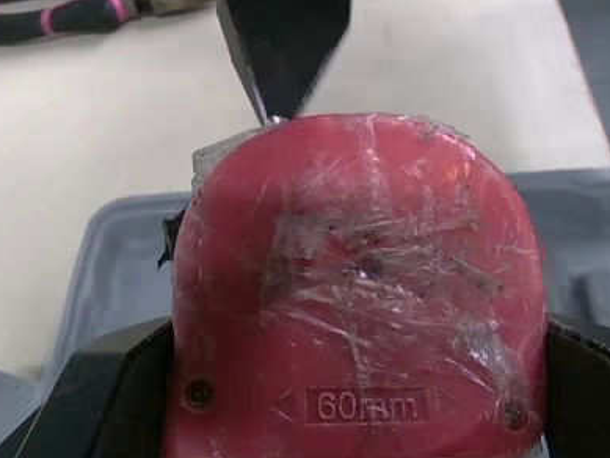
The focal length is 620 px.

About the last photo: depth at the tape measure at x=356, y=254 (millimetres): 92
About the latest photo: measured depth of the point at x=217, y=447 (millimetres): 84
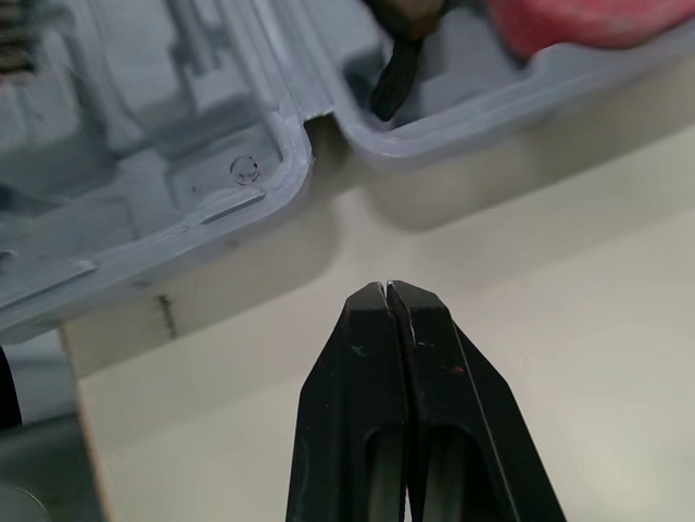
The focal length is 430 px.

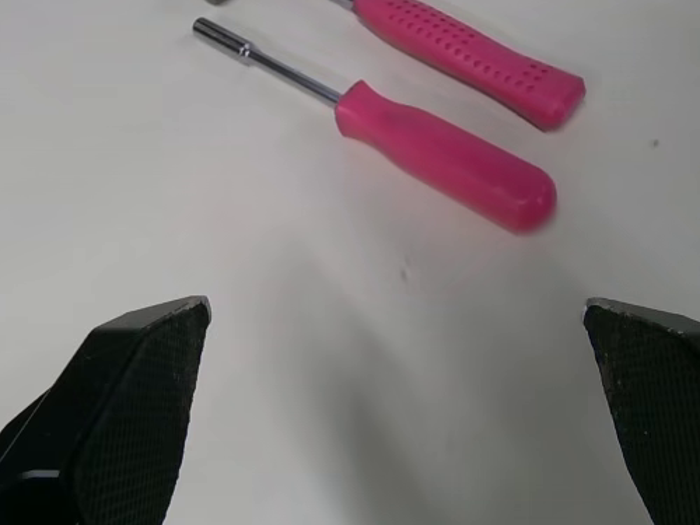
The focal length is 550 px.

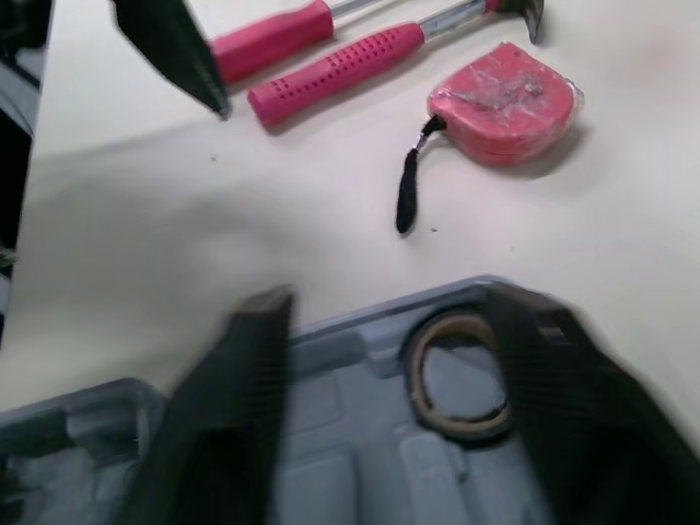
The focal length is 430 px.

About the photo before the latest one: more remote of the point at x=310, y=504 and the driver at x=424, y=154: driver at x=424, y=154
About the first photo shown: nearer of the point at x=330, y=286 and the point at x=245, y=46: point at x=330, y=286
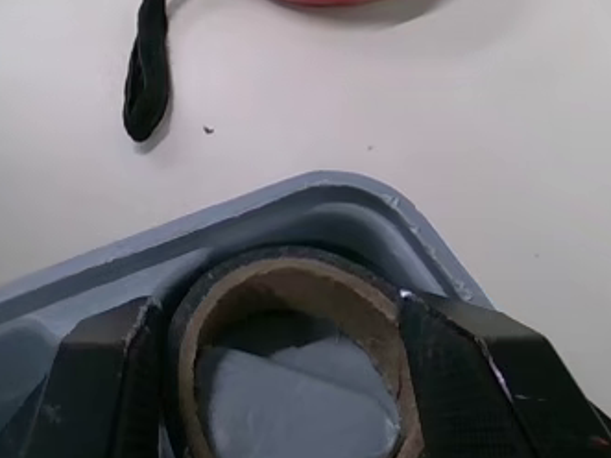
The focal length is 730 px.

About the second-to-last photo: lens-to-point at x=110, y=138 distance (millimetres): 235
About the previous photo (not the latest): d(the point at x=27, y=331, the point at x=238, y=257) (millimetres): 95
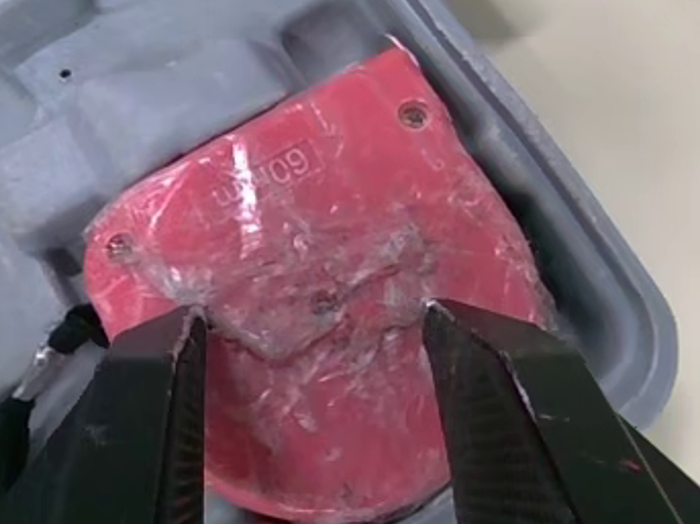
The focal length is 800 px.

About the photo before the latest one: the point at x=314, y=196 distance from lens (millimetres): 114
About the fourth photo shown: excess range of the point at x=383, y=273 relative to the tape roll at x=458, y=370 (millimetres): 34
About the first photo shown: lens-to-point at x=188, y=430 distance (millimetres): 85
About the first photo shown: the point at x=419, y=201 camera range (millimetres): 95
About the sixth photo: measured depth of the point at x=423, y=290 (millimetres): 104
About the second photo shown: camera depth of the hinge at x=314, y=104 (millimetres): 100
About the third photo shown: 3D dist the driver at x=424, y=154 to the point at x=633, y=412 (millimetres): 126
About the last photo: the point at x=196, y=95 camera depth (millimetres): 117
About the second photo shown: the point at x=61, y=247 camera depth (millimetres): 107
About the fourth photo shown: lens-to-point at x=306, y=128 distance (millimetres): 217
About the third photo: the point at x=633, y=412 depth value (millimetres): 84
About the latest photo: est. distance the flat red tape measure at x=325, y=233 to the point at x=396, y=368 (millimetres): 20
